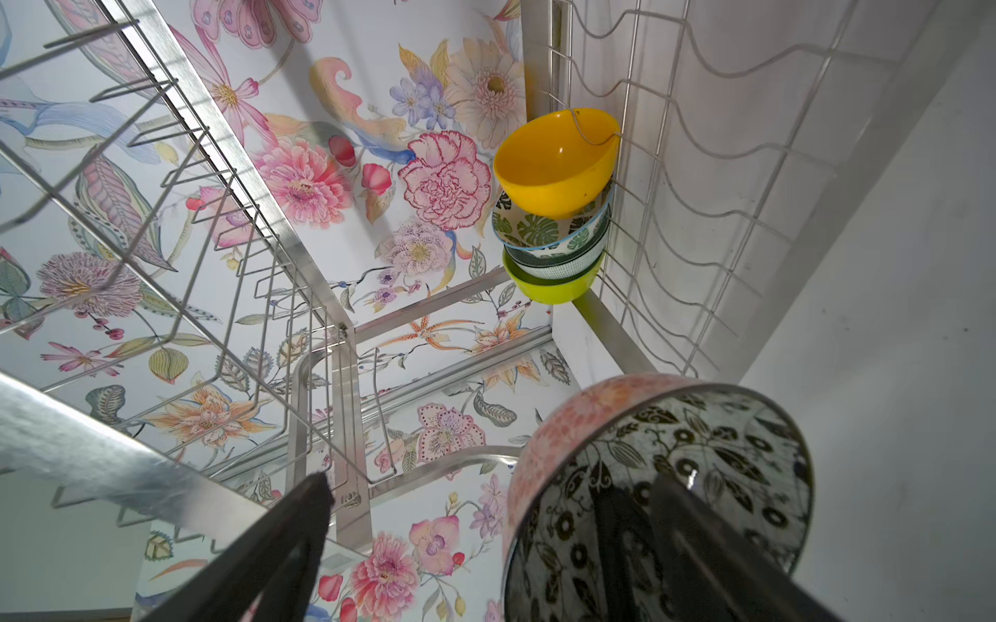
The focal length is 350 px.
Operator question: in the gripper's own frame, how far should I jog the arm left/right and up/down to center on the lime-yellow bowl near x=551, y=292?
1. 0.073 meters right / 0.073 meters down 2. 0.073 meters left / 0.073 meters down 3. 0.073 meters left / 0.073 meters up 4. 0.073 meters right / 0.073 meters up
1
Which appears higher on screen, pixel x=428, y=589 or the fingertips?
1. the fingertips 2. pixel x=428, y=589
1
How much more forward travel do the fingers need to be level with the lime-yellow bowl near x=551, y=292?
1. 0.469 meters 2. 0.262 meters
2
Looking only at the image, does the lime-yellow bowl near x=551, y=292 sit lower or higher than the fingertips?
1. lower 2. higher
2
